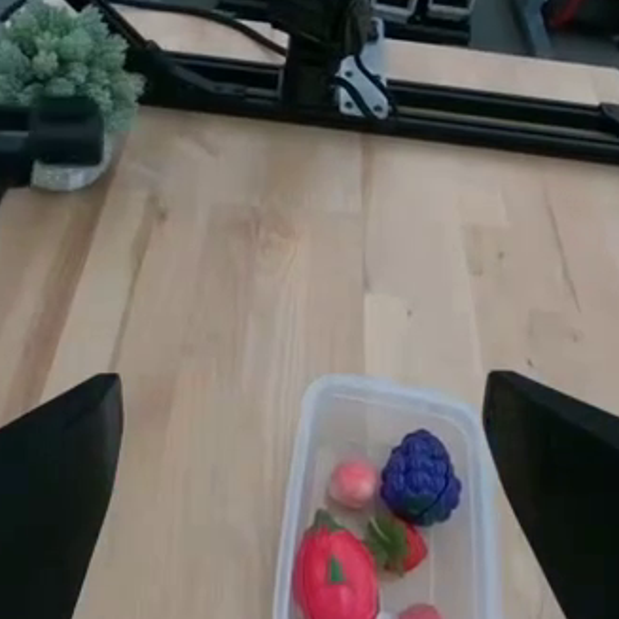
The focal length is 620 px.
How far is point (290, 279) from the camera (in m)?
0.519
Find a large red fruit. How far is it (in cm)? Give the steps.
Location: (336, 589)
Edge pixels: (294, 569), (375, 569)
Span in pixels = 375 - 294 = 81 px
Physical span ≈ 4.5 cm
Depth = focal length · physical span / span in pixels = 620 · 4.5 / 81 = 34.4 cm
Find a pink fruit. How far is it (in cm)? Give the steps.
Location: (356, 477)
Edge pixels: (346, 506), (361, 459)
Span in pixels = √((361 - 346)² + (506 - 459)²) = 49 px
Physical span ≈ 3.1 cm
Depth = focal length · physical span / span in pixels = 620 · 3.1 / 49 = 39.2 cm
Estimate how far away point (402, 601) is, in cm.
37.2
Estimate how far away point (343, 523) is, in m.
0.400
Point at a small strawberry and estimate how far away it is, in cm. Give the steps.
Location: (394, 542)
Edge pixels: (376, 516), (411, 568)
Span in pixels = √((411 - 376)² + (568 - 516)²) = 63 px
Physical span ≈ 3.6 cm
Depth = focal length · physical span / span in pixels = 620 · 3.6 / 63 = 35.4 cm
